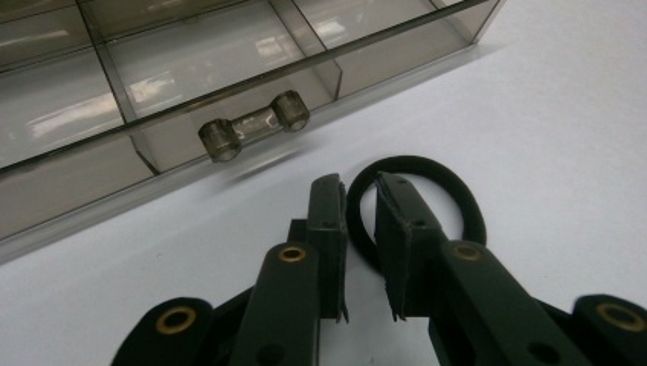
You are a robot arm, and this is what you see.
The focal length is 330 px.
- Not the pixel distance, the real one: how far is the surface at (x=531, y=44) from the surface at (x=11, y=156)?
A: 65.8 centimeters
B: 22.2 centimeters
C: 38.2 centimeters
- B
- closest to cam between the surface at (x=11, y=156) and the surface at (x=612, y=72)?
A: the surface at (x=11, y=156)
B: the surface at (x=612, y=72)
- A
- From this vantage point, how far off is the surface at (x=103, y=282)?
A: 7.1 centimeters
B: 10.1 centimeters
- B
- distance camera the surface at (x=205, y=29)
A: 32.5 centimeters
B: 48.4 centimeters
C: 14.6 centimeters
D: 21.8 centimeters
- C
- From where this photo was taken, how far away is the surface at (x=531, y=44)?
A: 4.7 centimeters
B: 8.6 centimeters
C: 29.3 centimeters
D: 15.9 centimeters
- D
